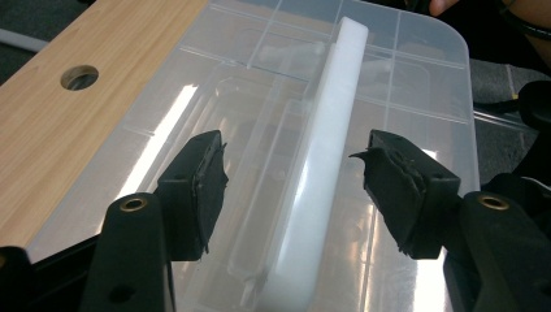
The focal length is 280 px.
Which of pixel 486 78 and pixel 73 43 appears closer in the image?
pixel 73 43

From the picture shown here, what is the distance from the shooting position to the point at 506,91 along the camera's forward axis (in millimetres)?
1282

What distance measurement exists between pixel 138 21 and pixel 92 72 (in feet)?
0.396

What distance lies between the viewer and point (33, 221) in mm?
290

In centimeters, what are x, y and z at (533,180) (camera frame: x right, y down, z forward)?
(36.2, 3.4, 39.2)

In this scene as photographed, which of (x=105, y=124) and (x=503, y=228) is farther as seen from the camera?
(x=105, y=124)

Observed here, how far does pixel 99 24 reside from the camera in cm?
45.0

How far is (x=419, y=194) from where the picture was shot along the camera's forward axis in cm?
7.7

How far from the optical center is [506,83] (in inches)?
51.45

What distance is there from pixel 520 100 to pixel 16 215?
63.7cm

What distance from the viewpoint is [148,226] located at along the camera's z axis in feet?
0.215

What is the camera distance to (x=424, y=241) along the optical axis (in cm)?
8.0

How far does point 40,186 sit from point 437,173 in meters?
0.384

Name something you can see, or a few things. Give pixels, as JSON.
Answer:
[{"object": "white handle", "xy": [321, 170]}]

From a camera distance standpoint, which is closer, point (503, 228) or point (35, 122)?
point (503, 228)

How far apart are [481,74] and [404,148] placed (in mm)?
1608

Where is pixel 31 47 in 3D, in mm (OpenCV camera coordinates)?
(-1121, -500, 1288)

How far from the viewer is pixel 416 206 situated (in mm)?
77
